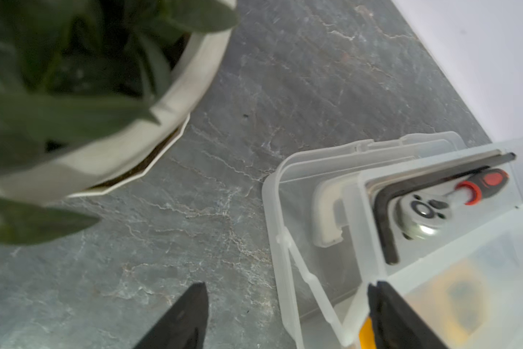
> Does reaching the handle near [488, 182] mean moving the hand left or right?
right
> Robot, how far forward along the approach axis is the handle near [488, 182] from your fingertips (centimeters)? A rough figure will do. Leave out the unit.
10
